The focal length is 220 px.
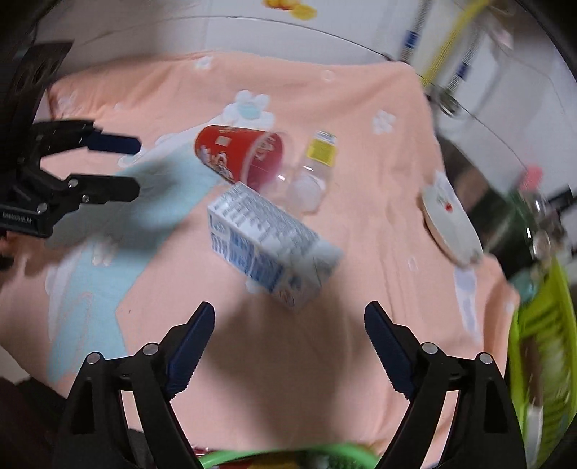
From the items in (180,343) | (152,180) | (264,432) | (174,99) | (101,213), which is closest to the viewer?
(180,343)

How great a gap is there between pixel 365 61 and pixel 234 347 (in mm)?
505

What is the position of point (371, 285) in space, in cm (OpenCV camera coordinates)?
(9.1, 4.3, 22.6)

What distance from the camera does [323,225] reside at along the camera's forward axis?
0.262 m

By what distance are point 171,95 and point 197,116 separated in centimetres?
7.5

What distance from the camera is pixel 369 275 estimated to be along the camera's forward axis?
233mm

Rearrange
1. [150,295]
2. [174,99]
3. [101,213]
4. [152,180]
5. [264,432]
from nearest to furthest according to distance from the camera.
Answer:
1. [264,432]
2. [150,295]
3. [101,213]
4. [152,180]
5. [174,99]

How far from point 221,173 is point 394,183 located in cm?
26.9

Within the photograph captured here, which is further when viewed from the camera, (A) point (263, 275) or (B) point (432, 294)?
(B) point (432, 294)

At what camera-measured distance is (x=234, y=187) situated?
0.173 m

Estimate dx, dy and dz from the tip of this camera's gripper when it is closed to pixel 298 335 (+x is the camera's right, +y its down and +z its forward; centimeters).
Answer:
(0.8, 4.3, 5.4)

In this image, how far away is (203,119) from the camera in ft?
1.152

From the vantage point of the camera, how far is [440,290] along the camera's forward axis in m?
0.256

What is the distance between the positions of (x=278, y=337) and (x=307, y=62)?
44.5cm

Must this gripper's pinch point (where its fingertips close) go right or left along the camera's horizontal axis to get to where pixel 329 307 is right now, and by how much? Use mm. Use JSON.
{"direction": "right", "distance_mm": 38}

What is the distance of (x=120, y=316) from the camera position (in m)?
0.149

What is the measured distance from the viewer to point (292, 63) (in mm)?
309

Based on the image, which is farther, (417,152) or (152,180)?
(417,152)

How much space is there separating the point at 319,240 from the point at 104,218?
24.6 cm

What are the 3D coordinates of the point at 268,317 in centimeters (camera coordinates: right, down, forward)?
(-1.7, 6.4, 18.7)

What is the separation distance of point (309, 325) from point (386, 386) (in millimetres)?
100

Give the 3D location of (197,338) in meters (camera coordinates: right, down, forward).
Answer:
(-0.037, 0.038, 0.080)

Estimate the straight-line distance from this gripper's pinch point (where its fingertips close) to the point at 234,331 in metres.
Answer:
0.073

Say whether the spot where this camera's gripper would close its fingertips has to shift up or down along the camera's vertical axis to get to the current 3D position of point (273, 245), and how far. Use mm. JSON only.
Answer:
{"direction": "up", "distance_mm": 36}

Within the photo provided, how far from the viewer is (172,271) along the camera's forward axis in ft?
0.619

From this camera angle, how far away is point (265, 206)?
16.8 centimetres
